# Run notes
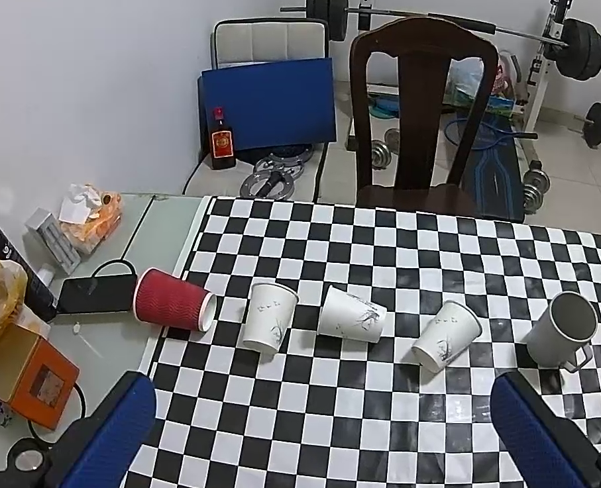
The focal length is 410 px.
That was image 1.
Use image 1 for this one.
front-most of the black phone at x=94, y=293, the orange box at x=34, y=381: The orange box.
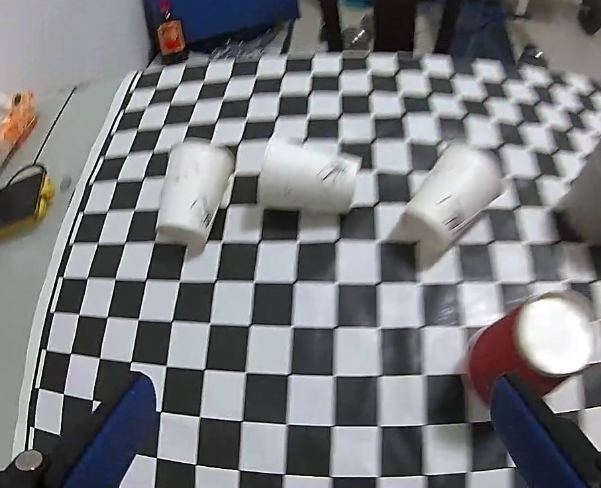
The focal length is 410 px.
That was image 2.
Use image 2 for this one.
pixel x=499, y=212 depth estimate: 16.0 inches.
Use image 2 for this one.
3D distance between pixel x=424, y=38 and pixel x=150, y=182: 65.7 inches.
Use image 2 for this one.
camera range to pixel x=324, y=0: 35.6 inches.
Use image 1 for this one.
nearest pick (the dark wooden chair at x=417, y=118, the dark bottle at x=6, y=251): The dark bottle.
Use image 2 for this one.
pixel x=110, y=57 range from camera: 36.3 inches.
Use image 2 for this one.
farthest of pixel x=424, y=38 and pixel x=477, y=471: Pixel x=424, y=38.
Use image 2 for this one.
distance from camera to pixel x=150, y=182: 18.7 inches.
